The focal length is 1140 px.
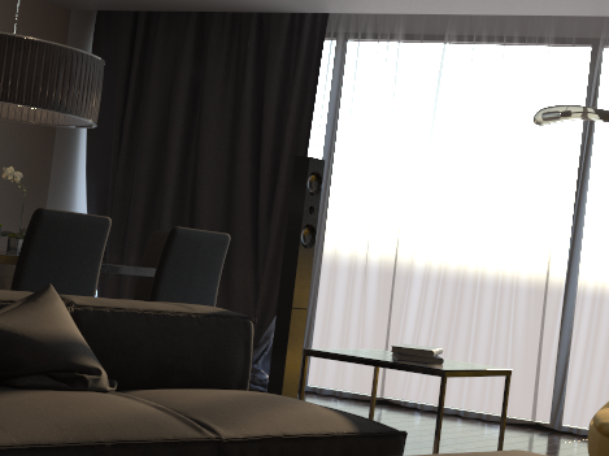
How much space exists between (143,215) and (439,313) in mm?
2346

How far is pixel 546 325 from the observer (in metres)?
7.03

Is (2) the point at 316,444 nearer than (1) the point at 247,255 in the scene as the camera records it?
Yes

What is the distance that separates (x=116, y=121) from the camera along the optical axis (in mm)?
8807

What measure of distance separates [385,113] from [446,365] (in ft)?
13.2

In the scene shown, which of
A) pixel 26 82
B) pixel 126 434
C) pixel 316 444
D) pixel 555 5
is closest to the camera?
pixel 126 434

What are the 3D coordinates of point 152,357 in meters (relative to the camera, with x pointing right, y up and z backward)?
(-0.47, -0.42, -3.82)

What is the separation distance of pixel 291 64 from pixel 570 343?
2.77m

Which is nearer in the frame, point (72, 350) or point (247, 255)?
point (72, 350)

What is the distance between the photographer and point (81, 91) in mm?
5614

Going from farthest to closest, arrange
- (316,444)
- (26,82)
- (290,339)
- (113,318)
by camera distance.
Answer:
(26,82) → (290,339) → (113,318) → (316,444)

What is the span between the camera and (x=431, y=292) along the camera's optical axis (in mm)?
7505

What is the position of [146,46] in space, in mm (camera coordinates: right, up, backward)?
(-1105, 1312, -8779)

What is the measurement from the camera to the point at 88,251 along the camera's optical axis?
499 cm

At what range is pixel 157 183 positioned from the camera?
8.58m

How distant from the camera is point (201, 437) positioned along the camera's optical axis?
304cm

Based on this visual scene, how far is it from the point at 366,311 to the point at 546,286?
129 cm

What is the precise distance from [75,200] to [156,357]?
534cm

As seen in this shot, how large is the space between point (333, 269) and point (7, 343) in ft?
15.8

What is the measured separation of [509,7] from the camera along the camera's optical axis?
665 centimetres

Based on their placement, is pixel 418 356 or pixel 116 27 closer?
pixel 418 356

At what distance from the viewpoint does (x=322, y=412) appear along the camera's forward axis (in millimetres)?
3487

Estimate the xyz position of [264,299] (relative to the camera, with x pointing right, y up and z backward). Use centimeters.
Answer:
(-26, -49, -800)
